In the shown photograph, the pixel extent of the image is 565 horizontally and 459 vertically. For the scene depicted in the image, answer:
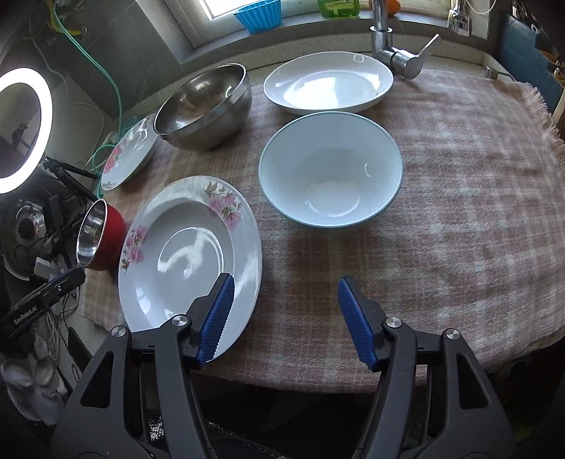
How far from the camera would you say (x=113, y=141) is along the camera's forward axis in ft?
1.426

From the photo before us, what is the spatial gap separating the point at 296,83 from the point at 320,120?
6.92 inches

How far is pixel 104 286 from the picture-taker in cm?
25.8

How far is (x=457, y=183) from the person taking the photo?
0.172 m

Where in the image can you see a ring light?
(21,130)

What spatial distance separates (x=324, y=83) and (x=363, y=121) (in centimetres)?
17.1

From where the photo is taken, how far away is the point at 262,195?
227 millimetres

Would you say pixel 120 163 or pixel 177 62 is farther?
pixel 177 62

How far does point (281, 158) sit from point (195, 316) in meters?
0.141

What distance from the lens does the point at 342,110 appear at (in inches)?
8.06

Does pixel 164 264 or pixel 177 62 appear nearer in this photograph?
pixel 164 264

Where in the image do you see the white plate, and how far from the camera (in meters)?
[328,83], 0.275 meters

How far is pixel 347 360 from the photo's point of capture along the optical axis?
0.486 feet

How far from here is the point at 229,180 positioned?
0.817ft

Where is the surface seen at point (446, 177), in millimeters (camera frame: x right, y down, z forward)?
(172, -49, 178)

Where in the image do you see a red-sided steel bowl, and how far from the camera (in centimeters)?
(102,234), 21.2 centimeters

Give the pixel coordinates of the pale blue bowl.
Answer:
(330, 176)

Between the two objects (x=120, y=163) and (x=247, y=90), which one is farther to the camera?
(x=120, y=163)

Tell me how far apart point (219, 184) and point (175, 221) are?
2.91 inches

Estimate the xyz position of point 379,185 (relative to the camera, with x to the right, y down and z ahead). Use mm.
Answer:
(73, -29, 153)

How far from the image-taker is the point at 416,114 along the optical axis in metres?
0.215
